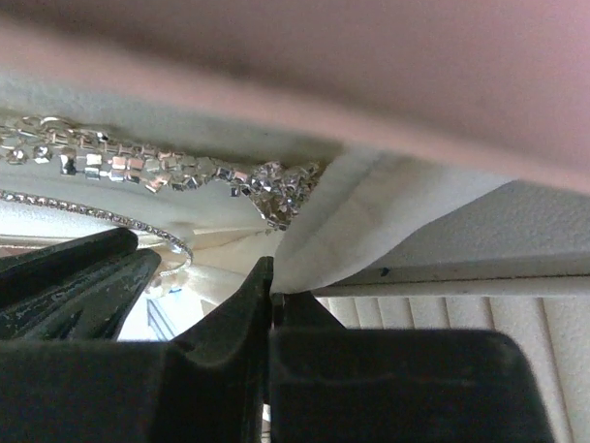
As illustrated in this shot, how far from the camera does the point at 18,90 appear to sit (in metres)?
0.074

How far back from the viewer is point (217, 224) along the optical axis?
14.8 cm

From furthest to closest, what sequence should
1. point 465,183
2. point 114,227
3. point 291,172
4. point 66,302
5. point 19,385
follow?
point 114,227
point 66,302
point 291,172
point 465,183
point 19,385

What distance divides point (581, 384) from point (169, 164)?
99 mm

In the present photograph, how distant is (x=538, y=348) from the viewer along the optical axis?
3.81 inches

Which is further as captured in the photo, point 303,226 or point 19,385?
point 303,226

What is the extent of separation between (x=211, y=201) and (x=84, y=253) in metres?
0.062

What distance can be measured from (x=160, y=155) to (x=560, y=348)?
96 millimetres

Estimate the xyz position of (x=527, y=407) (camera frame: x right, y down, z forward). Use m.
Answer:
(0.017, 0.014, 0.031)

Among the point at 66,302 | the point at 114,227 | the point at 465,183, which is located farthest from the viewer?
the point at 114,227

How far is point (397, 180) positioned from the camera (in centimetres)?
7.3

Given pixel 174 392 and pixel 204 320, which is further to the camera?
pixel 204 320

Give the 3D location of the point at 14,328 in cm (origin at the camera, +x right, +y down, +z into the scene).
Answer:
(-8.4, 3.2, 12.5)

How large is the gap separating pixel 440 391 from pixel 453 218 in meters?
0.074

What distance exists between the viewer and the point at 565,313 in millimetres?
90

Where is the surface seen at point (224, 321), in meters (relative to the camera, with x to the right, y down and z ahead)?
(-0.015, 0.021, 0.090)

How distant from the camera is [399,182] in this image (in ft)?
0.238

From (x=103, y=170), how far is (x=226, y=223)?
62 millimetres

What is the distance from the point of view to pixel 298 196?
91 millimetres

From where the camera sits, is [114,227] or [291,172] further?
[114,227]

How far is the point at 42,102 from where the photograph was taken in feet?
0.249

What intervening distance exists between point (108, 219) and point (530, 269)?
0.428 ft

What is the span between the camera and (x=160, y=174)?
0.088 metres
